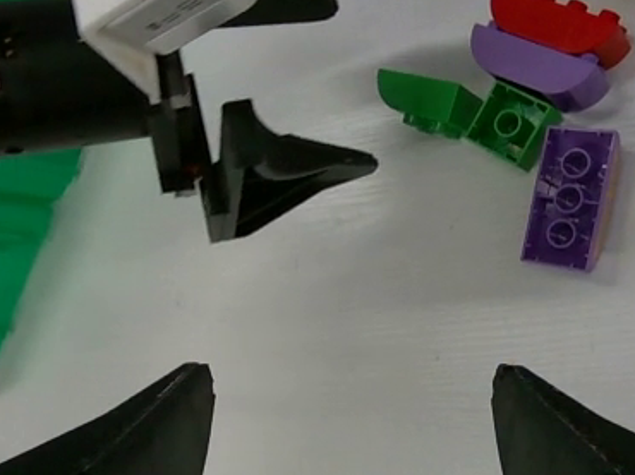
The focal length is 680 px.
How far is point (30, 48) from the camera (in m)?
0.231
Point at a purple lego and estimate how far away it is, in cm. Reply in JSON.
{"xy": [579, 170], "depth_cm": 31.0}
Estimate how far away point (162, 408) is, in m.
0.115
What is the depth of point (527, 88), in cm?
31.1
